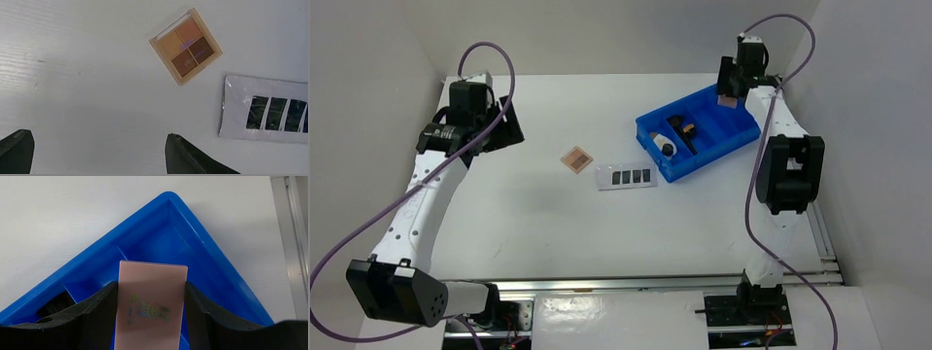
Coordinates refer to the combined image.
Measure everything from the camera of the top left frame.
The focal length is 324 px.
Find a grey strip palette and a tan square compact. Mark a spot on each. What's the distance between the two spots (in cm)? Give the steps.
Grey strip palette: at (276, 113), depth ≈ 42.9 cm
Tan square compact: at (186, 46), depth ≈ 39.2 cm
Offset across the image ≈ 15.4 cm
Depth offset = 42.9 − 39.2 = 3.7 cm
Total distance = √(offset across the image² + depth offset²) = √(15.4² + 3.7²) = 15.8 cm
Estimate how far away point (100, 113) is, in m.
0.381
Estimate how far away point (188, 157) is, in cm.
10.9
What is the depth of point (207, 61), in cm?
39.9
